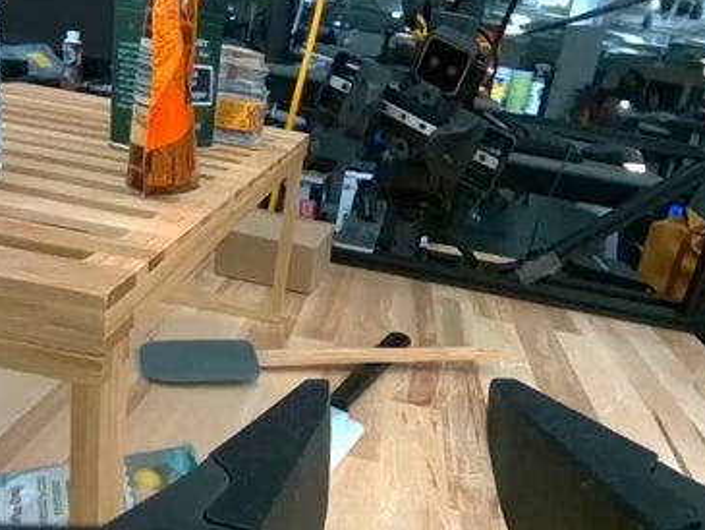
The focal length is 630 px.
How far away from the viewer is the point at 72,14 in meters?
2.55

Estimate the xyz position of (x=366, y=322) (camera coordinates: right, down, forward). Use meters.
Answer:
(0.012, 0.055, 0.598)

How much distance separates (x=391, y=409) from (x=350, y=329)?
0.13 m

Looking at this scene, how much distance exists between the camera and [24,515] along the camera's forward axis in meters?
0.28

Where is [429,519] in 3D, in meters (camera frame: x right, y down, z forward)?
(0.044, 0.144, 0.348)

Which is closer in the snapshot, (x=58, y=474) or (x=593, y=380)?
(x=58, y=474)

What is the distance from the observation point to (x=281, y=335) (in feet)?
1.76

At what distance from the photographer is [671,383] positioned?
58.6 centimetres

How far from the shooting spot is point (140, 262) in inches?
7.32

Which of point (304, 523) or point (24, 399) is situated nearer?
point (304, 523)

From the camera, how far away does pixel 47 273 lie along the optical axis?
16.3 centimetres

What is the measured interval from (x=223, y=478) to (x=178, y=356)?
16.14 inches

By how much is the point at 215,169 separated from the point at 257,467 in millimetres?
276

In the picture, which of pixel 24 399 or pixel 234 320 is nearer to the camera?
pixel 24 399

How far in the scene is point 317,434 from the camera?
0.08 meters

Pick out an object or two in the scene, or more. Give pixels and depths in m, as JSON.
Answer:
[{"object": "pale slatted shelf", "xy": [6, 235], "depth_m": 0.185}]

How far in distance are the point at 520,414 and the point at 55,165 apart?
25.1 centimetres

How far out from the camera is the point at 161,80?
0.784 feet
